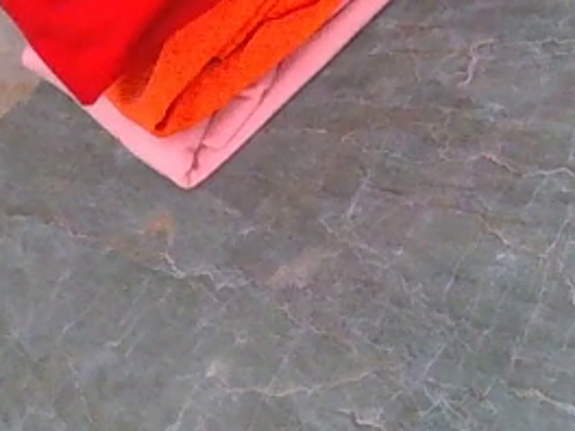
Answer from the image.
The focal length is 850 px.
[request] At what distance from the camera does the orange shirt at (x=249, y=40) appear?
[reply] Depth: 0.334 metres.
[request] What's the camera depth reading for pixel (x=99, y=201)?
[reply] The camera is 0.383 metres from pixel (x=99, y=201).
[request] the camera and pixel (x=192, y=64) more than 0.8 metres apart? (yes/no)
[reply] no
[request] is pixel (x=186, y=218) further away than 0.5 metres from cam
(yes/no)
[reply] no
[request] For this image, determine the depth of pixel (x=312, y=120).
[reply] Roughly 0.347 metres.
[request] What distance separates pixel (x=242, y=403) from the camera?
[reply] Approximately 0.283 metres.
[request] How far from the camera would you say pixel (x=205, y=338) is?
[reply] 0.307 metres from the camera.
